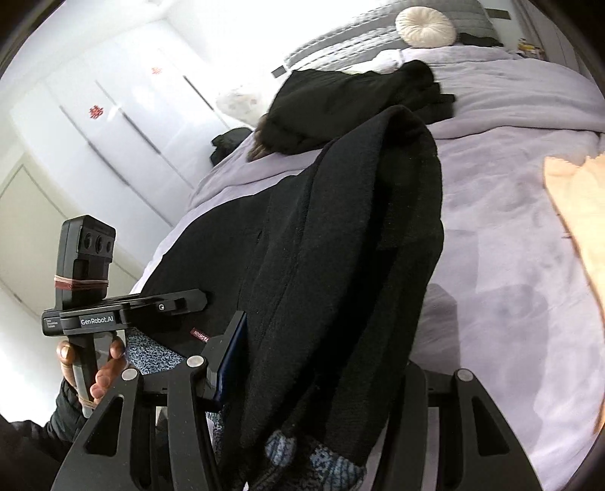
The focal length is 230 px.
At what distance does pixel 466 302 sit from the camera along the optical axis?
15.7cm

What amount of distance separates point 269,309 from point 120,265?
216.1 centimetres

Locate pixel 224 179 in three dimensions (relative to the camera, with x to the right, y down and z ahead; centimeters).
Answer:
(-23.7, -25.1, 70.2)

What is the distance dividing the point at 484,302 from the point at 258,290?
0.181 m

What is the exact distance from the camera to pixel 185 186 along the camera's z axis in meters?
1.611

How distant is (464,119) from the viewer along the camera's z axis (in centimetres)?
27.1

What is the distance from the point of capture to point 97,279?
16.0 cm

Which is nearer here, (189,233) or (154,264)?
(189,233)

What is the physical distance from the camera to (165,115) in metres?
1.391

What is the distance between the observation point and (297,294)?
0.076 meters

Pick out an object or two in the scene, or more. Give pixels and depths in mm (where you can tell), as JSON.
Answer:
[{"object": "pants", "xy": [351, 234], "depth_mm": 73}, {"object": "peach cloth", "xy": [578, 211]}]

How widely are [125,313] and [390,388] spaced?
15.4 centimetres

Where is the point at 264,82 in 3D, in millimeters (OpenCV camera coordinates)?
(-298, -1576, 1643)

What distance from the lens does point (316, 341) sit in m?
0.067

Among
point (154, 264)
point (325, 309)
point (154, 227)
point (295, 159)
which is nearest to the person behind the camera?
point (325, 309)

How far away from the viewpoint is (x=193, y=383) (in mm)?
64

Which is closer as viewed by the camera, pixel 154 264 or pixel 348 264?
pixel 348 264

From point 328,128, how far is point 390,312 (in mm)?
431
